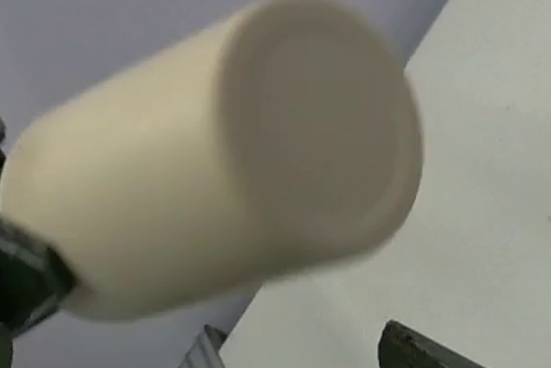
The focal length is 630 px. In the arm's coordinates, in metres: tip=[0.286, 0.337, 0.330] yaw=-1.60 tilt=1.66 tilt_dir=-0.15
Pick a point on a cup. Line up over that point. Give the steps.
Cup: pixel (217, 156)
Spot straight below the gripper: right of the image
Error right in the image ≈ 0.032 m (measured parallel to the ground, though from here the point appears left of the landing spot)
Error up in the image ≈ 0.016 m
Image right, in the arm's axes = (cos(yaw), sin(yaw)) = (cos(-1.60), sin(-1.60)) = (-0.029, -1.000)
Image up, in the arm's axes = (-sin(yaw), cos(yaw)) = (1.000, -0.029)
Move = error right × image right + error up × image up = 0.032 × (-0.029, -1.000) + 0.016 × (1.000, -0.029) = (0.015, -0.032) m
Target = tip + move = (0.286, 0.337) + (0.015, -0.032) = (0.301, 0.305) m
Distance to move = √(0.015² + (-0.032)²) = 0.035 m
Lined up before moving (within 0.02 m)? 0.035 ≥ 0.02, so no
